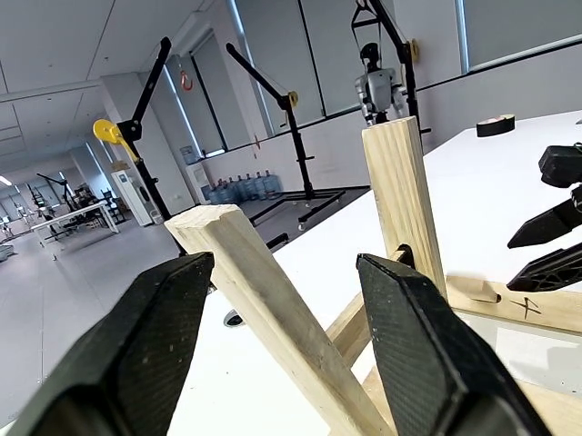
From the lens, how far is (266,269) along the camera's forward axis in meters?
0.108

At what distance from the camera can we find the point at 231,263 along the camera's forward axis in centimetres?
9.9

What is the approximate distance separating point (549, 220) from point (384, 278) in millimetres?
291

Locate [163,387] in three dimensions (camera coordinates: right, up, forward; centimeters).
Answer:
(-3.0, -3.5, 6.5)

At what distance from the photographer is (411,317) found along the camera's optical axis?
0.063 m

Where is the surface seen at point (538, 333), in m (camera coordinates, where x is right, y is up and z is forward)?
(0.246, -0.095, 0.273)

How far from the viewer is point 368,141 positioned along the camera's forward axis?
0.212 m

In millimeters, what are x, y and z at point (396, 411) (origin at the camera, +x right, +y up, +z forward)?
(27, -44, 71)

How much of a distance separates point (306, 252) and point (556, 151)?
0.430m

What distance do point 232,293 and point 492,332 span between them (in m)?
0.302

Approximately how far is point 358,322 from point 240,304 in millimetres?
80

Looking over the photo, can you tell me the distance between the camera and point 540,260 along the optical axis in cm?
22.5

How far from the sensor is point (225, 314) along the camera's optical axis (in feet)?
1.544

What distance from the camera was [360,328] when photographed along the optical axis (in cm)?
16.5

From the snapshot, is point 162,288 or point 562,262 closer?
point 162,288

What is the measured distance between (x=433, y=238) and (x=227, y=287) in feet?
0.536

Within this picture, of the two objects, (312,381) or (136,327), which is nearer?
(136,327)

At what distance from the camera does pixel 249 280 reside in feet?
0.336

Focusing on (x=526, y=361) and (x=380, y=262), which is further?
(x=526, y=361)

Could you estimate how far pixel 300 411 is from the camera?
0.903 ft

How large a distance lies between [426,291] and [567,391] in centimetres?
26.8

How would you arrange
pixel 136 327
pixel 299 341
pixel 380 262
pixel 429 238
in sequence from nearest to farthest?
pixel 136 327 < pixel 380 262 < pixel 299 341 < pixel 429 238

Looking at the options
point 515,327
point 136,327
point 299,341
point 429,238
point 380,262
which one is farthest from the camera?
point 515,327
